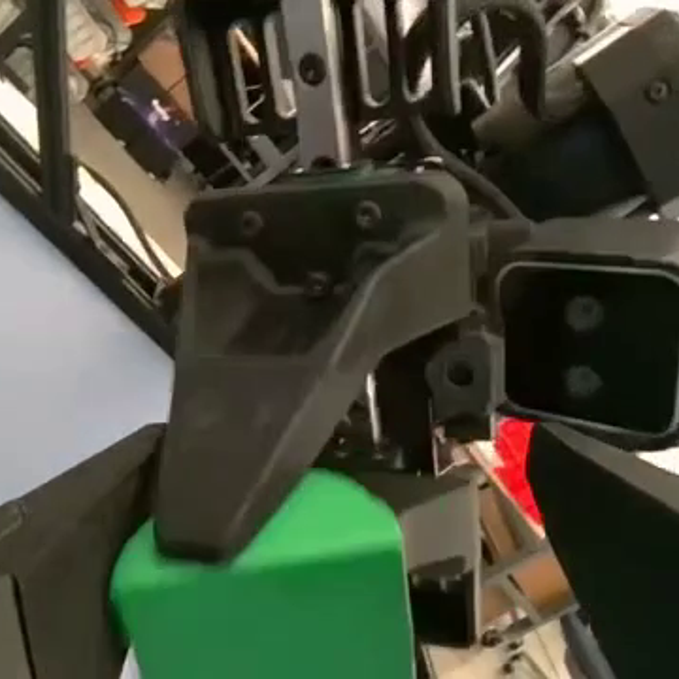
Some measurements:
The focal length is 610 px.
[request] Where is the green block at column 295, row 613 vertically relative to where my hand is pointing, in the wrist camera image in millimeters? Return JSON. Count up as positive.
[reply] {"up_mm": -6}
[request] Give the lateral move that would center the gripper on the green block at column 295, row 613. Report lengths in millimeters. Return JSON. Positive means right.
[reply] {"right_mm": -10}
